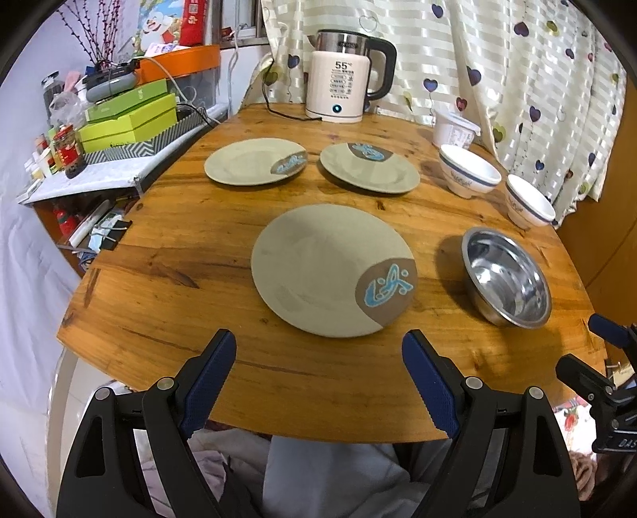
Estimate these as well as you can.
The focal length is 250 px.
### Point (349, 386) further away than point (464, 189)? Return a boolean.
false

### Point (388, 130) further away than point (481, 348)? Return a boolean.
true

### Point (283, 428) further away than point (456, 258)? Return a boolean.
false

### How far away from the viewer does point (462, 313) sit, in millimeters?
202

